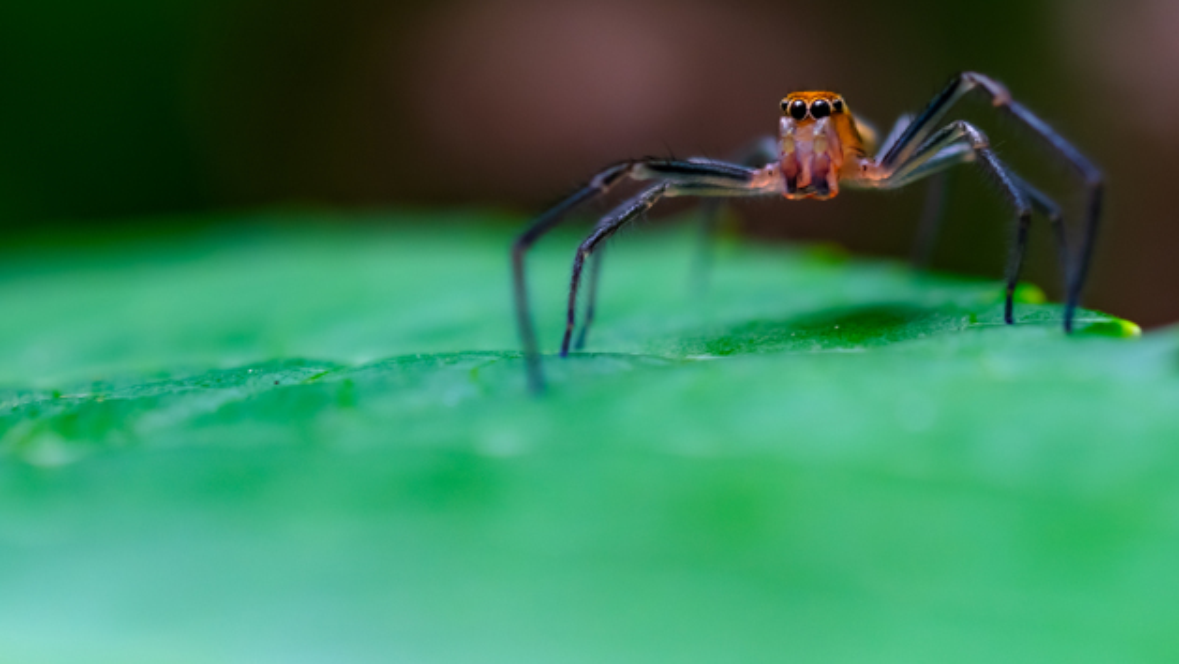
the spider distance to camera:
79 mm.
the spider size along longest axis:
18 mm.
